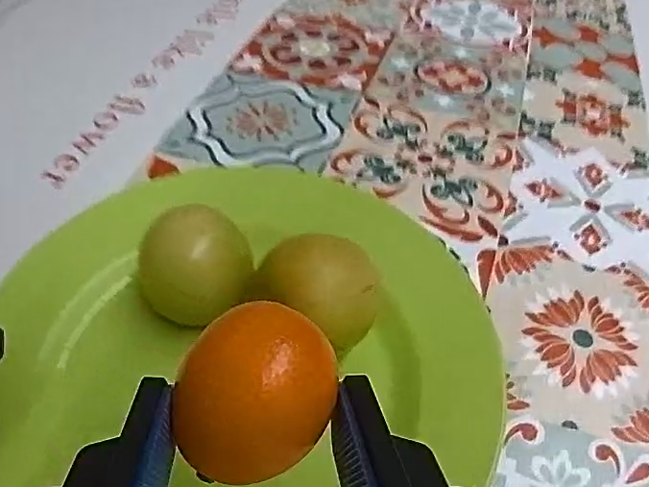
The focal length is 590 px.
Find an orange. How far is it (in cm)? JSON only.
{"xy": [252, 402], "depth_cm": 10.2}
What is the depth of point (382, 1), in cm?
44.7
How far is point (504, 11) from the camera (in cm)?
43.1
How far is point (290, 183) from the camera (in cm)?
28.1
